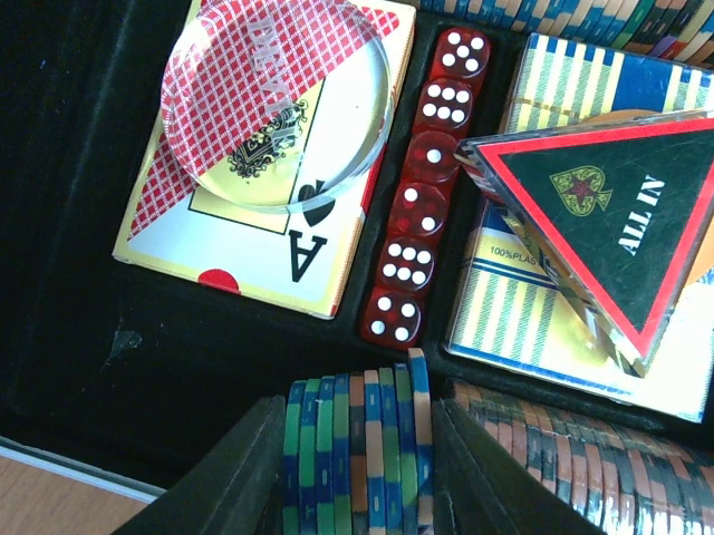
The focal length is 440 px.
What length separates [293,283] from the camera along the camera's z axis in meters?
0.118

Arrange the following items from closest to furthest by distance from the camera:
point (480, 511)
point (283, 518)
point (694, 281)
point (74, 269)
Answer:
point (480, 511), point (283, 518), point (694, 281), point (74, 269)

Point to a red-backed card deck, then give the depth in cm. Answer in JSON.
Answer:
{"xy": [280, 240], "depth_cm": 11.8}

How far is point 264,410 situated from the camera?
3.31 inches

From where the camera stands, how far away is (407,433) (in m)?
0.087

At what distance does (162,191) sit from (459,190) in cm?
8.3

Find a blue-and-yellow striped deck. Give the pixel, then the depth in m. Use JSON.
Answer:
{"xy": [524, 301], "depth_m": 0.112}

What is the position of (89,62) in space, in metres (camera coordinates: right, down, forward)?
(-0.073, -0.057, 0.120)

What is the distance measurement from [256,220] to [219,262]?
15 millimetres

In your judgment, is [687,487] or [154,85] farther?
[154,85]

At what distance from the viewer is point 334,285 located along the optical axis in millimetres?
117

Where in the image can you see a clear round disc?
(280,100)

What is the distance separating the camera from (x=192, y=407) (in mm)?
132

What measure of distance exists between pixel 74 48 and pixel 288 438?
117mm

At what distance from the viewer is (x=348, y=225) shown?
118 mm

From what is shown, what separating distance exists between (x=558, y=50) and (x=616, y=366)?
8.5 centimetres

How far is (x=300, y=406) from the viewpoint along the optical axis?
3.71 inches

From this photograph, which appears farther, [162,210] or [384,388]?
[162,210]

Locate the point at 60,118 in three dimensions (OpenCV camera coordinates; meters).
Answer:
(-0.080, -0.041, 0.118)

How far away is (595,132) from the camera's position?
0.333ft
